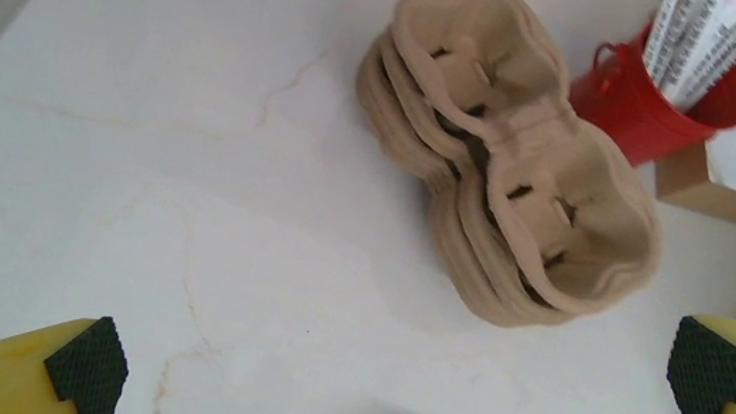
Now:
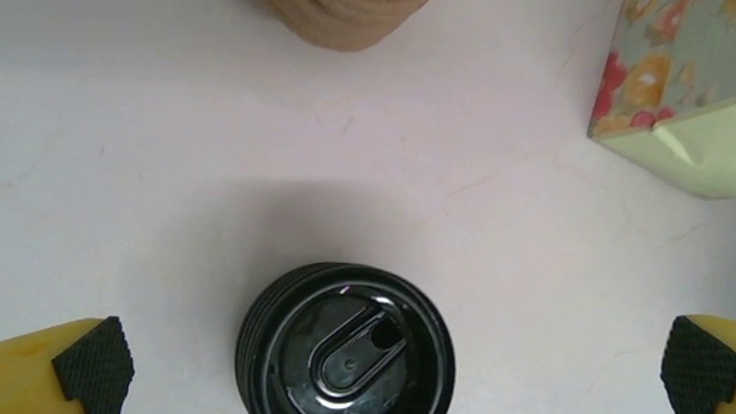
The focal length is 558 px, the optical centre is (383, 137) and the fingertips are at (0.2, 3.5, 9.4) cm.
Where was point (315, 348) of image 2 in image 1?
out of view
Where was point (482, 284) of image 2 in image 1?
out of view
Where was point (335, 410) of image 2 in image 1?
out of view
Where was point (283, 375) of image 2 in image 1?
out of view
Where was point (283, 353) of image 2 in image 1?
out of view
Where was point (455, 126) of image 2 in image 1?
[565, 408]
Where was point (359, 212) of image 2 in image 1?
out of view
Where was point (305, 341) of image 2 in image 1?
out of view
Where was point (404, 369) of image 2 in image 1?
out of view
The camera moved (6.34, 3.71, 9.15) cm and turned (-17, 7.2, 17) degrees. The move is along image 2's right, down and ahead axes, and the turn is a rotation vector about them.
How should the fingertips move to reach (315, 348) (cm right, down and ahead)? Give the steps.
Match in image 1: out of view, so can't triangulate
Depth: about 24.8 cm
Right of the camera = (x - centre x) * depth / focal length = (315 - 383) * 24.8 / 558 = -3.0 cm
Down from the camera = (y - centre y) * depth / focal length = (348 - 137) * 24.8 / 558 = 9.4 cm
Offset = (right, down, depth) - fingertips = (-3.0, 9.4, 24.8) - (0.2, 3.5, 9.4) = (-3.2, 5.9, 15.4) cm
Between the fingers? no
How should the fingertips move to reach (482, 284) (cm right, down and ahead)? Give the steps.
Match in image 1: out of view, so can't triangulate
Depth: about 33.6 cm
Right of the camera = (x - centre x) * depth / focal length = (482 - 383) * 33.6 / 558 = 6.0 cm
Down from the camera = (y - centre y) * depth / focal length = (284 - 137) * 33.6 / 558 = 8.9 cm
Offset = (right, down, depth) - fingertips = (6.0, 8.9, 33.6) - (0.2, 3.5, 9.4) = (5.8, 5.4, 24.2) cm
Between the fingers? no
